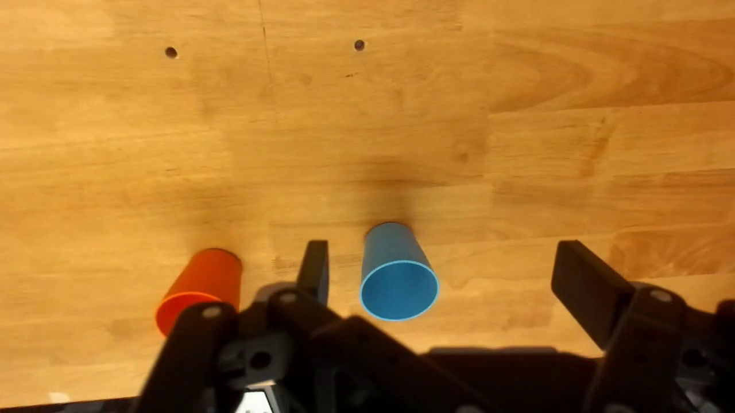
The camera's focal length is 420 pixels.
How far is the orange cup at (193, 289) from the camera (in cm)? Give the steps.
Physical size ≈ 9.1 cm
Opposite edges: (161, 302), (242, 271)
Apparent size = √((242 - 161)² + (302 - 271)²) = 87 px
Distance = focal length · physical size / apparent size = 420 · 9.1 / 87 = 43.9 cm
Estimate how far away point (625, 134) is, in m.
0.428
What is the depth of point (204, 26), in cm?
35.1
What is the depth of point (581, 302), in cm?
14.2
